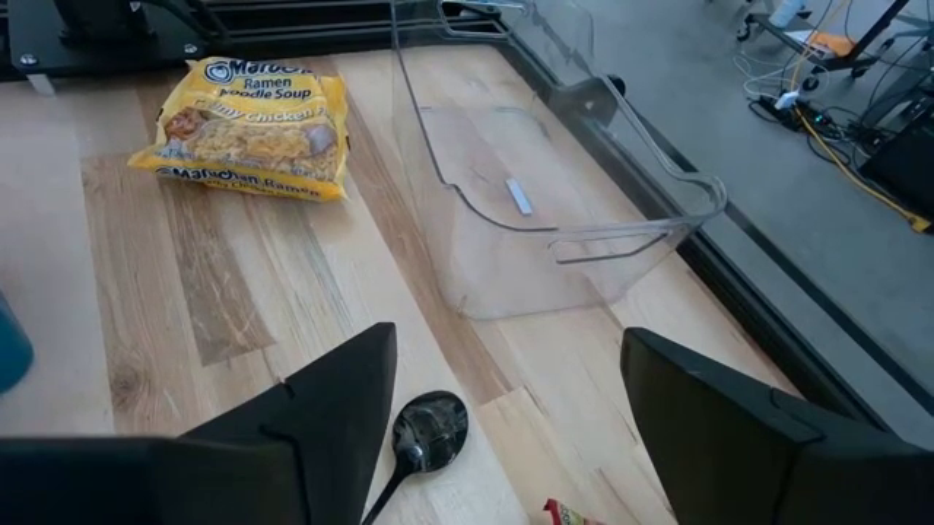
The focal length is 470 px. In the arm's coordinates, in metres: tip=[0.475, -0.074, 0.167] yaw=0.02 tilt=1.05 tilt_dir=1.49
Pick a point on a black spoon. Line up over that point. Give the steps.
Black spoon: at (429, 428)
Where the gripper would land: (425, 513)
Gap right in the image ≈ -0.001 m
Gap up in the image ≈ 0.041 m
Image right, in the arm's axes = (cos(yaw), sin(yaw)) = (cos(0.02), sin(0.02)) = (1.000, 0.020)
Image up, in the arm's axes = (-sin(yaw), cos(yaw)) = (-0.020, 1.000)
Move = gap right · image right + gap up · image up = -0.001 · (1.000, 0.020) + 0.041 · (-0.020, 1.000) = (-0.002, 0.041) m
Goal = tip + move = (0.475, -0.074) + (-0.002, 0.041) = (0.473, -0.033) m
Length of the move = √((-0.002)² + 0.041²) = 0.041 m
Lined up already (within 0.02 m)? 0.041 ≥ 0.02, so no
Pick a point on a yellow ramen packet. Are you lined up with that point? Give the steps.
Yellow ramen packet: at (251, 137)
Where the gripper would land: (425, 513)
Gap right in the image ≈ -0.138 m
Gap up in the image ≈ 0.215 m
Image right, in the arm's axes = (cos(yaw), sin(yaw)) = (cos(0.02), sin(0.02)) = (1.000, 0.020)
Image up, in the arm's axes = (-sin(yaw), cos(yaw)) = (-0.020, 1.000)
Move = gap right · image right + gap up · image up = -0.138 · (1.000, 0.020) + 0.215 · (-0.020, 1.000) = (-0.142, 0.212) m
Goal = tip + move = (0.475, -0.074) + (-0.142, 0.212) = (0.333, 0.138) m
Length of the move = √((-0.142)² + 0.212²) = 0.255 m
Lined up (within 0.02 m)? 0.255 ≥ 0.02, so no
